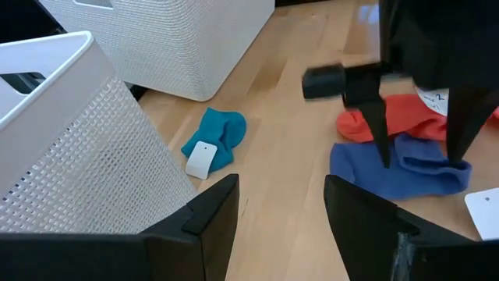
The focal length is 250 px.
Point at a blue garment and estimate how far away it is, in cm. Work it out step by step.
Location: (422, 175)
Edges: (397, 136), (404, 198)
Size in pixels = √((404 − 397)² + (198 − 136)²) = 62 px
True size ≈ 6.8 cm
Depth = focal length × true size / size in pixels = 250 × 6.8 / 62 = 27.4 cm
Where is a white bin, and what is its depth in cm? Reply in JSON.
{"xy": [94, 179], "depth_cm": 16.8}
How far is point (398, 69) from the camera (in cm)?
17.9
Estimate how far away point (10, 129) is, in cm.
11.9
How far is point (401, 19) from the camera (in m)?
0.156
